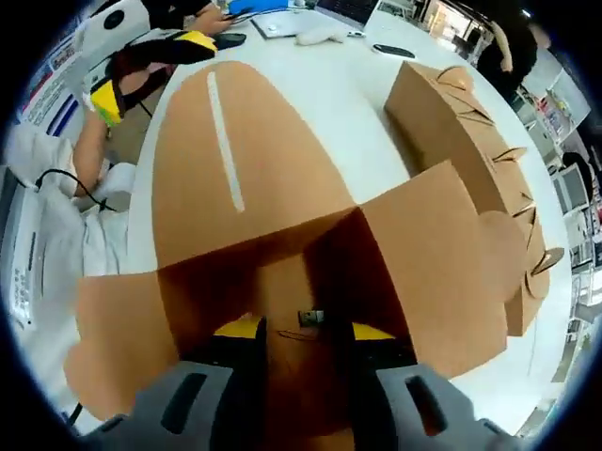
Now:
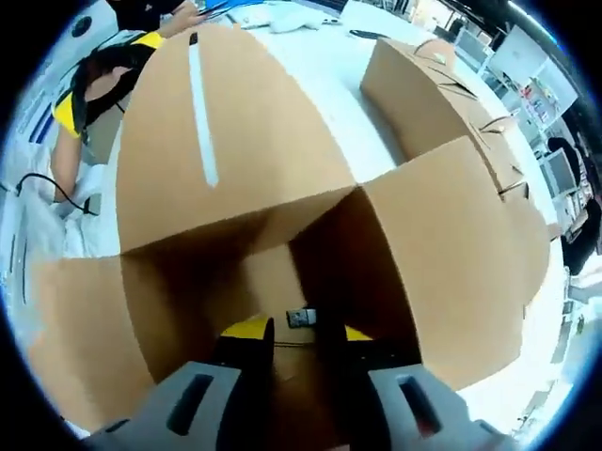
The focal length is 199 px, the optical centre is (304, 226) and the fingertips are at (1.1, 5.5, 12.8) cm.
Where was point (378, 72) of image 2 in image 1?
[401, 95]
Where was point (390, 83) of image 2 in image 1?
[412, 106]
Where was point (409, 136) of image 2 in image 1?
[426, 156]
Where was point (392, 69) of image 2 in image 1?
[415, 94]
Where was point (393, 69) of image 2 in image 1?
[416, 94]
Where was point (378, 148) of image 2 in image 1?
[396, 167]
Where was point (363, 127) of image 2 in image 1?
[381, 146]
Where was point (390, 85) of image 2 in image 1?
[412, 109]
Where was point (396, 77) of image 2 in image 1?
[418, 102]
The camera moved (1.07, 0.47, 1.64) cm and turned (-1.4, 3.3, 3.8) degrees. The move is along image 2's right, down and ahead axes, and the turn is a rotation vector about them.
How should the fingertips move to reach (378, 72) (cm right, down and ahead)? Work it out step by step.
Same point in image 1: (401, 95)
Lens distortion: too large to triangulate
Depth ≈ 15.7 cm
Right of the camera ≈ 8.1 cm
Down from the camera ≈ -16.8 cm
From the fingertips = (right, down, depth) - fingertips = (8.1, -16.8, 15.7) - (1.1, 5.5, 12.8) = (7.0, -22.3, 2.9) cm
If I closed now, would that point be between the fingertips? no
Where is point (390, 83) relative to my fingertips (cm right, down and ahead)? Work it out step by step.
Same point in image 1: (412, 106)
Lens distortion: too large to triangulate
Depth ≈ 15.0 cm
Right of the camera ≈ 8.9 cm
Down from the camera ≈ -14.8 cm
From the fingertips = (right, down, depth) - fingertips = (8.9, -14.8, 15.0) - (1.1, 5.5, 12.8) = (7.8, -20.3, 2.2) cm
If I closed now, would that point be between the fingertips? no
